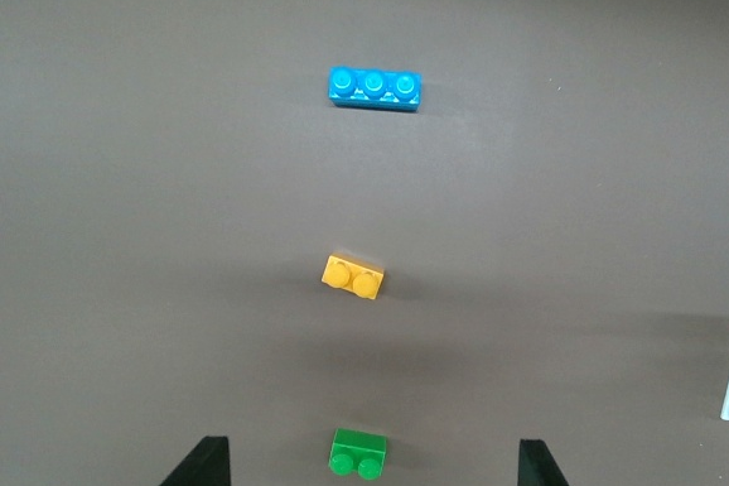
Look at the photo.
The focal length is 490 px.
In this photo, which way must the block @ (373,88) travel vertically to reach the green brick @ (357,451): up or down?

down

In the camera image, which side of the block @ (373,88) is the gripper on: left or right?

right

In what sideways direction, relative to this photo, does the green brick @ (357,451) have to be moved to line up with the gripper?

right

